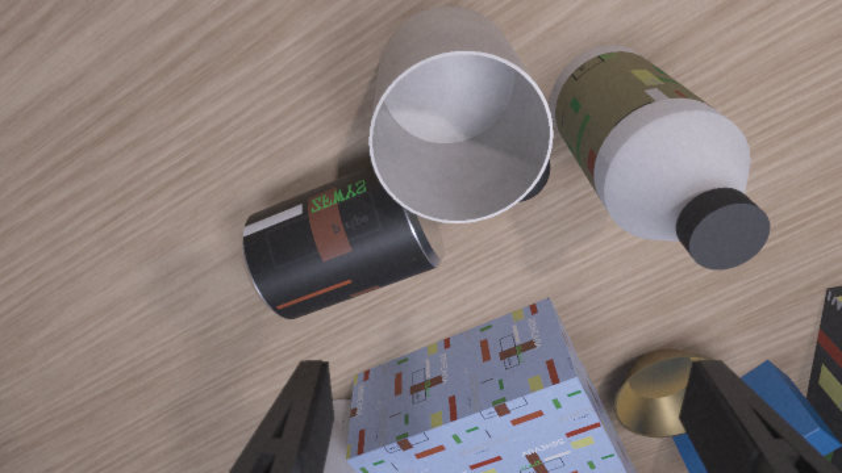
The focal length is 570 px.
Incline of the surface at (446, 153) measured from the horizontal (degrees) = 90
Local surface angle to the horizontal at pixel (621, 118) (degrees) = 90
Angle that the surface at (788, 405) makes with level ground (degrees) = 90
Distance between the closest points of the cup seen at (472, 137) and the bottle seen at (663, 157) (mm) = 24
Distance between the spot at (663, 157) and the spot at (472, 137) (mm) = 144
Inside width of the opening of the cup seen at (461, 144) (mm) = 81
